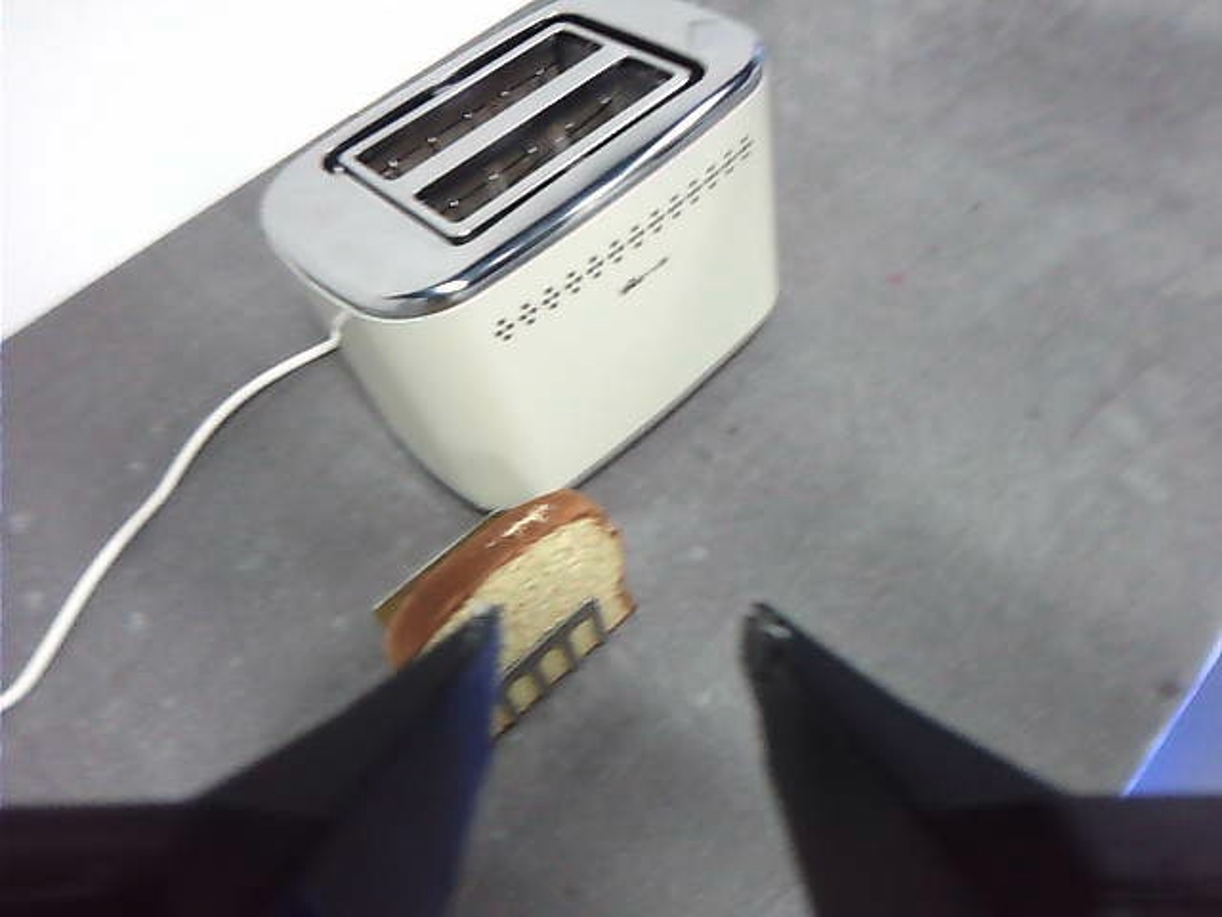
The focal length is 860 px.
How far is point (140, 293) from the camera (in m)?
0.690
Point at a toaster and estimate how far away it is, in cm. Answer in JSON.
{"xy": [537, 234], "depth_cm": 36.7}
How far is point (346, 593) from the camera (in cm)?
48.9
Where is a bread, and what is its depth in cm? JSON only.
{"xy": [545, 558], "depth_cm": 35.2}
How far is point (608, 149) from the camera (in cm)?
38.8
